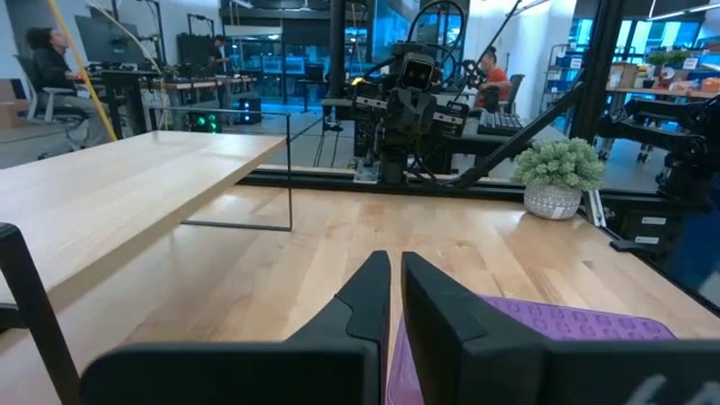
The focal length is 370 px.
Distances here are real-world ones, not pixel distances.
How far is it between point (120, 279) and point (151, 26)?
4.152 metres

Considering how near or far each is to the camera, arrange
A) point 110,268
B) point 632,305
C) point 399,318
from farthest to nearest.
point 632,305, point 399,318, point 110,268

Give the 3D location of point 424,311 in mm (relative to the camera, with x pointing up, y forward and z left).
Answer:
(-23, 79, -13)

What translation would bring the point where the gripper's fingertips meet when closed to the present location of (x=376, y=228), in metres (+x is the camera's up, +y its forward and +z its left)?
(-0.018, 0.480, -0.012)

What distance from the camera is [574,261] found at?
0.510m

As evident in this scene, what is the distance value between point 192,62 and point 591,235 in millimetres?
4307

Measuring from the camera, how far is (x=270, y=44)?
160.07 inches

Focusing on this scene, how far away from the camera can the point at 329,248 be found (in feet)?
1.702

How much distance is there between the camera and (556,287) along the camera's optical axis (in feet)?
1.458

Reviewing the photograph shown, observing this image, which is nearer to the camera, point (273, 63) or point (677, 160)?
point (677, 160)

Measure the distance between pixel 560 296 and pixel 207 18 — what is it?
4.492m

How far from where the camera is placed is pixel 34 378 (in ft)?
0.939

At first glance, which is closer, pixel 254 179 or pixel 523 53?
pixel 254 179

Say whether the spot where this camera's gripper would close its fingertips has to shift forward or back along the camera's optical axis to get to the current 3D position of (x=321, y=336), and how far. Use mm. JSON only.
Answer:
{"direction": "back", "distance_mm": 50}

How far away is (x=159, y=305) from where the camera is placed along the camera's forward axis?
0.382m

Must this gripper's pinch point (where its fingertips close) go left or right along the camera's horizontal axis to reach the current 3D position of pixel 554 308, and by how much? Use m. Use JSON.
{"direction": "right", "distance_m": 0.147}

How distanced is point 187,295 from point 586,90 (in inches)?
28.79

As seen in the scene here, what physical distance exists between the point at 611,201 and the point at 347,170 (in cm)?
56.2

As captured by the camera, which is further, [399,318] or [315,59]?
[315,59]

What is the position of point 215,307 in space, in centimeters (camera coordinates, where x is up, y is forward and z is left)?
(-10.7, 38.1, 15.5)

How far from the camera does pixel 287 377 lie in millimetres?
36

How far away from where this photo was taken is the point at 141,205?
0.827 feet

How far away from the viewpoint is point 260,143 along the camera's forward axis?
18.46 inches

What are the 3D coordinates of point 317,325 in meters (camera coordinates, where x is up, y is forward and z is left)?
(-0.021, 0.064, 0.008)

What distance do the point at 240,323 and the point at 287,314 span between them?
0.153ft

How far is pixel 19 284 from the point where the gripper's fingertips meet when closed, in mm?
149

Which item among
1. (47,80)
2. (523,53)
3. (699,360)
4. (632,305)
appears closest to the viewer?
(699,360)
